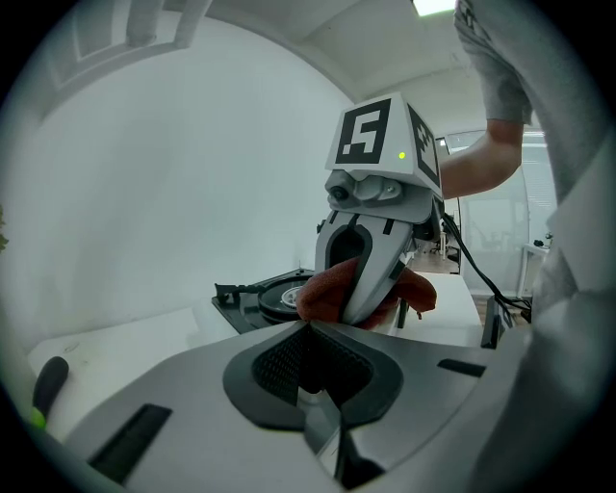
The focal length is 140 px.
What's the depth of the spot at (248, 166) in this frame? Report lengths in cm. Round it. 47
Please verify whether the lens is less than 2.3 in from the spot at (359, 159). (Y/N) N
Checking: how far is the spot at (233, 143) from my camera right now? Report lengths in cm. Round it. 42
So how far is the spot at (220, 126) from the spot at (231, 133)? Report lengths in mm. 47
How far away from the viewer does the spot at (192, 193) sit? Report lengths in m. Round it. 0.36
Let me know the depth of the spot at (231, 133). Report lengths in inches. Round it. 16
